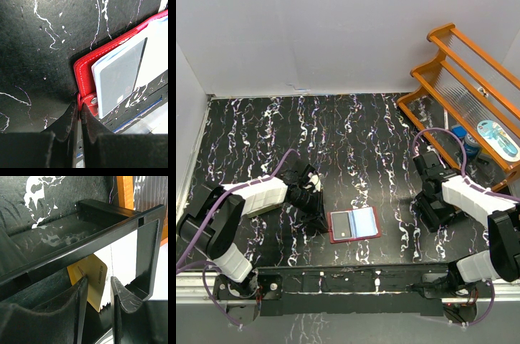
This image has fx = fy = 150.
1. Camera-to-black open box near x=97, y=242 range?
3.8 inches.
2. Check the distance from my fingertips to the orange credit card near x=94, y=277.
0.3 inches.
